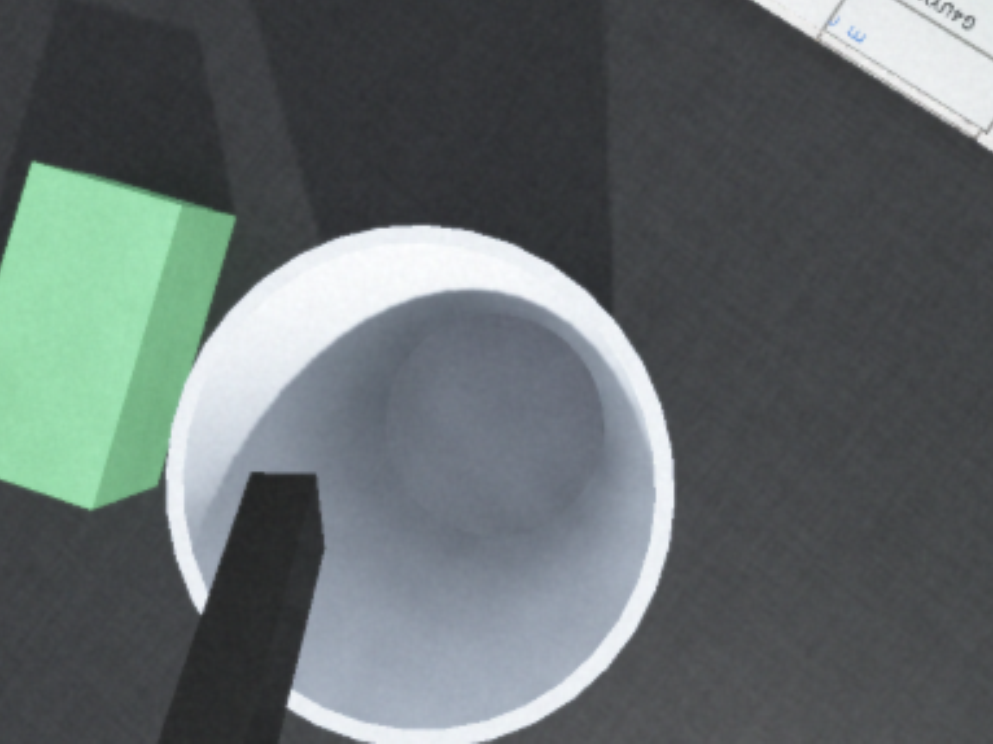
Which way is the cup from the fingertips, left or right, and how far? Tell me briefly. That's 4.4cm to the left.
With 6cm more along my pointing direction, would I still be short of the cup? Yes.
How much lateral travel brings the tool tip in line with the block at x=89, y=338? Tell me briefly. Something like 12.2cm to the left.
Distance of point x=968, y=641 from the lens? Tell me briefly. I'd say 25.8cm.
